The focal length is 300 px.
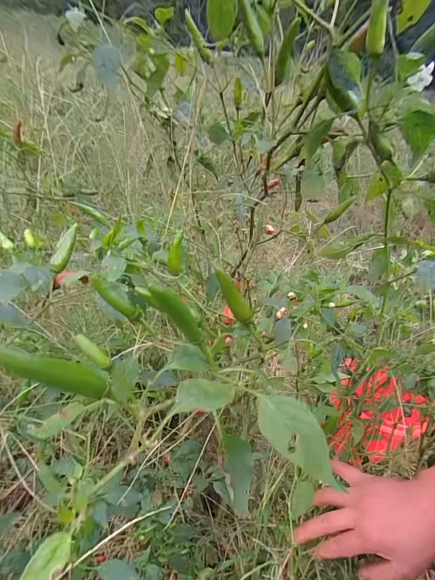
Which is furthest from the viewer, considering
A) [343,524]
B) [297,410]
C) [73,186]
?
[73,186]

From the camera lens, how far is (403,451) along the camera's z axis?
332 mm

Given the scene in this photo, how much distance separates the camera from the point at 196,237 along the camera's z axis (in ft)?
2.243

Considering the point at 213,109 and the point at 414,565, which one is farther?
the point at 213,109

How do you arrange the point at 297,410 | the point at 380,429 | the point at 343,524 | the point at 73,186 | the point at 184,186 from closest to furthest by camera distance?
the point at 297,410 → the point at 343,524 → the point at 380,429 → the point at 73,186 → the point at 184,186

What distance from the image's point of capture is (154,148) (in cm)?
55.5

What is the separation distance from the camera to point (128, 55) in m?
0.437

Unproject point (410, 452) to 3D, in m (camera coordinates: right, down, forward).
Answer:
(0.241, 0.203, 0.330)

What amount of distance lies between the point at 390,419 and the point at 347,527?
0.471ft

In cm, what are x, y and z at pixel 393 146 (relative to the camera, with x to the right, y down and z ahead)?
(13.6, -10.7, 23.8)

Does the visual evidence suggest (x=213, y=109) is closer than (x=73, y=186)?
Yes

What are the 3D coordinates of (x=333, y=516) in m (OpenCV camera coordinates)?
(0.127, 0.247, 0.287)

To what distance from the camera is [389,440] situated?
34.4cm

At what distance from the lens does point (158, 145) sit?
1.805 feet

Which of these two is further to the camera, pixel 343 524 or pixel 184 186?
pixel 184 186

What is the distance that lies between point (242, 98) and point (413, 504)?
1.541ft

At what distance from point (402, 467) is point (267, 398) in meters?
0.343

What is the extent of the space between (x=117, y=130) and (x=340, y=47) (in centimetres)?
41.9

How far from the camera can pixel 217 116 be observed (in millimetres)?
431

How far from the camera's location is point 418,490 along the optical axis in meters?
0.262

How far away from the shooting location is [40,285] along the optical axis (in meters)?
0.270

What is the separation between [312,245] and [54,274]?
31.9 centimetres

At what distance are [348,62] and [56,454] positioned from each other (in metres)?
0.519
